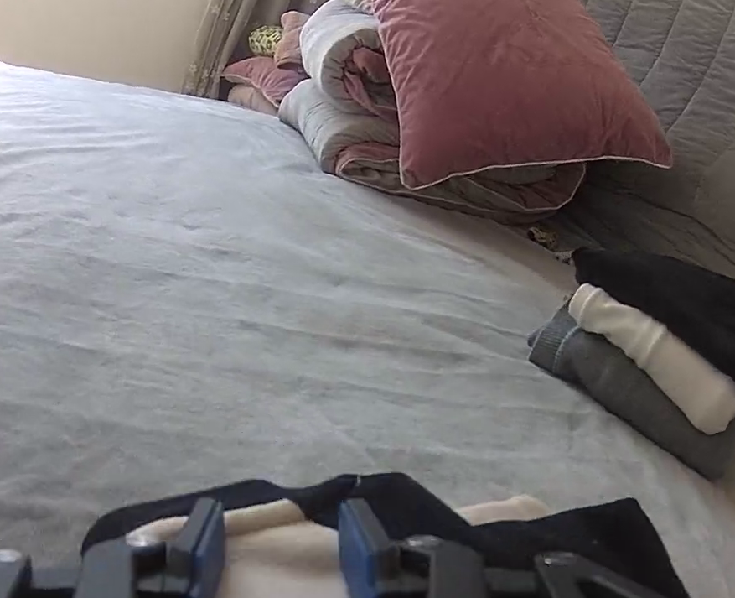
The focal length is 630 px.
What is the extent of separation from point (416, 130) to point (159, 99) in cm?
66.5

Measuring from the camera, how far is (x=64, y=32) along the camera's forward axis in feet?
6.783

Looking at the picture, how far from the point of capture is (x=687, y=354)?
16.79 inches

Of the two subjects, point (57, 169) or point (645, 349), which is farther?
point (57, 169)

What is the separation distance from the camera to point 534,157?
86.8 cm

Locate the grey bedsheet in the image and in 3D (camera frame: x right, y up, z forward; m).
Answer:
(33,296), at (-0.179, 0.005, 0.305)

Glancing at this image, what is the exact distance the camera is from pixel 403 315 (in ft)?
1.569

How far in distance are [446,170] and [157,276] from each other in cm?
57.4

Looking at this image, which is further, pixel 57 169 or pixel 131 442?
pixel 57 169

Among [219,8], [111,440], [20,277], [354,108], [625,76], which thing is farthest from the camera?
[219,8]

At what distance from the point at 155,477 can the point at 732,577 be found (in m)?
0.317

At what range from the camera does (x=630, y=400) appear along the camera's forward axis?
458 mm

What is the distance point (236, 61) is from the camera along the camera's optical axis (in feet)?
7.340

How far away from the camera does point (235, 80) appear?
213.3 centimetres

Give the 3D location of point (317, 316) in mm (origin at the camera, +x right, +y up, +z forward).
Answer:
(-34, -12, 422)

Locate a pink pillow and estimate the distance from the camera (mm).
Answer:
(494, 44), 848 mm

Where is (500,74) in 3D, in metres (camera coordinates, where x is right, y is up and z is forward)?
(0.194, 0.318, 0.837)

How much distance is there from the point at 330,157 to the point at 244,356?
735 mm

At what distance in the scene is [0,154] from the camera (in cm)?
53.4
